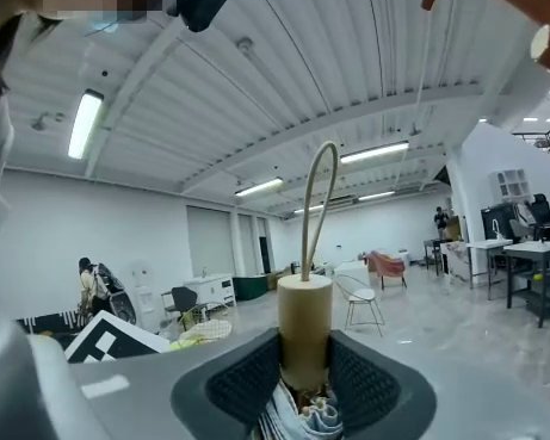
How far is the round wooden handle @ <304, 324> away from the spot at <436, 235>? Roughly 5.35 m.
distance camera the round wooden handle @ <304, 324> Roughly 0.09 m.
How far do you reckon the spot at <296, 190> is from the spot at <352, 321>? Roughly 3.23 m.
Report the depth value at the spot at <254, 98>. Roughly 1.89 m.
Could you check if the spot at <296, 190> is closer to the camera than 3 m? No.
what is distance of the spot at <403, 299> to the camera Roughly 2.32 m.
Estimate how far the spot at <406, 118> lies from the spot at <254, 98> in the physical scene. Roughly 2.12 m.
